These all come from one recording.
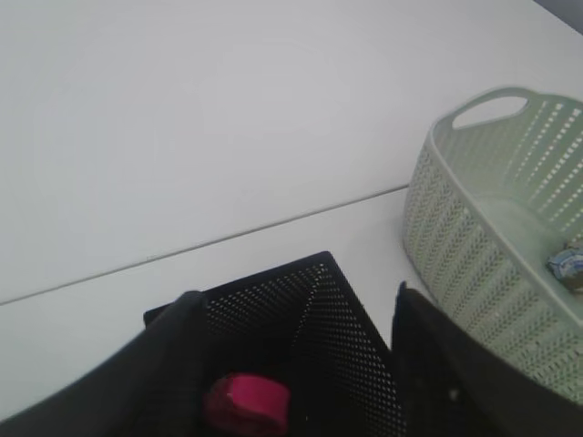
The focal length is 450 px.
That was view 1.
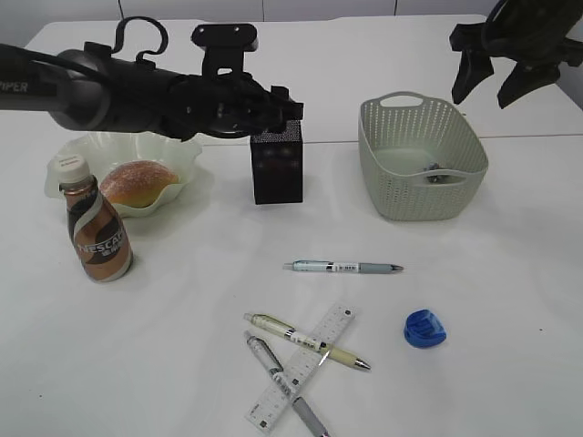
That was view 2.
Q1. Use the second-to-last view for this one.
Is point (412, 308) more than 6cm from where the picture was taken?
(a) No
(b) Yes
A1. (b)

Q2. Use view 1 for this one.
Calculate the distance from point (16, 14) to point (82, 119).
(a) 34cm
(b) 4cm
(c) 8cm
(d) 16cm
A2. (d)

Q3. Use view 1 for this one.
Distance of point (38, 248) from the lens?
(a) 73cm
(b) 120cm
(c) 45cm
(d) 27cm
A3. (d)

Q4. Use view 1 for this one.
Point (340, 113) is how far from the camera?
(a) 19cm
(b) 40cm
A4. (b)

